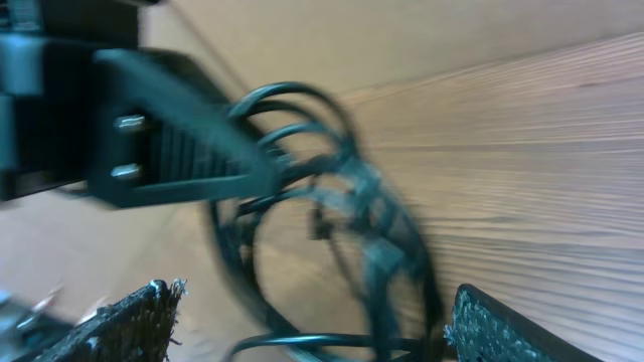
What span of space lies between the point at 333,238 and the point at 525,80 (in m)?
0.323

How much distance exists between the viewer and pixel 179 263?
2.276 ft

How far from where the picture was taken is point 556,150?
0.328m

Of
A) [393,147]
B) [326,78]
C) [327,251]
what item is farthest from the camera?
[326,78]

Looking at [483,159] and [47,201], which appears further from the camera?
[47,201]

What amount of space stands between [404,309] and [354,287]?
6.9 centimetres

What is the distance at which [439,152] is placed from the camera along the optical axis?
0.431 metres

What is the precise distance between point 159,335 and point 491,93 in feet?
1.567

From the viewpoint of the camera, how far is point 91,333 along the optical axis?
62 millimetres

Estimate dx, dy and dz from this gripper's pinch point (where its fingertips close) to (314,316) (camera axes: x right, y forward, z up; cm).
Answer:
(-0.5, 28.9, -12.7)

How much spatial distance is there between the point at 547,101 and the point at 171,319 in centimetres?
43.6

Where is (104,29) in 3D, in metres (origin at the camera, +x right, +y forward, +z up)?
(-0.092, 0.139, 0.064)

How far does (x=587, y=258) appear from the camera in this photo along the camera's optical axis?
254 millimetres

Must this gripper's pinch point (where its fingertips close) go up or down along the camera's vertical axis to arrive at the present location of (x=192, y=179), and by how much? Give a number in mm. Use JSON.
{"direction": "up", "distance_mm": 35}

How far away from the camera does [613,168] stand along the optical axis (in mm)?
284

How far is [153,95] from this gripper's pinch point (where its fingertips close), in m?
0.096

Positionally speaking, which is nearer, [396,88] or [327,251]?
[327,251]

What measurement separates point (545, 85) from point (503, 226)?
200 millimetres

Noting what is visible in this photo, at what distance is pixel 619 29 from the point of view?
0.364m

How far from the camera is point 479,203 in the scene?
1.130ft

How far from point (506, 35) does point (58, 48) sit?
0.496 meters

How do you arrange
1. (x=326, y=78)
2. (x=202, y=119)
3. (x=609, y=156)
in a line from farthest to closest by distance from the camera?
(x=326, y=78) → (x=609, y=156) → (x=202, y=119)

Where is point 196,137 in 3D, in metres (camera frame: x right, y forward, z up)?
(-0.048, 0.129, 0.017)

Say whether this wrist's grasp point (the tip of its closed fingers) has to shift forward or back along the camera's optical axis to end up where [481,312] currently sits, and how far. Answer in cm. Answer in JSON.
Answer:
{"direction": "back", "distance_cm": 1.7}

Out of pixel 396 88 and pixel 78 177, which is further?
pixel 396 88

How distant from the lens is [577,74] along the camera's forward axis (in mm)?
371

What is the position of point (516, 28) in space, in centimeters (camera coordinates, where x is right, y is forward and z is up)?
(25.8, 42.2, 19.7)
